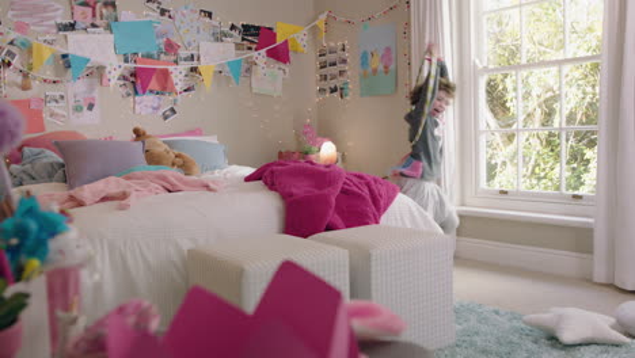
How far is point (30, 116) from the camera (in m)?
3.357
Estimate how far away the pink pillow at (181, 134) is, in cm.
400.6
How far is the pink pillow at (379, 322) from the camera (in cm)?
54.9
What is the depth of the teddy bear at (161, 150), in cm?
319.1
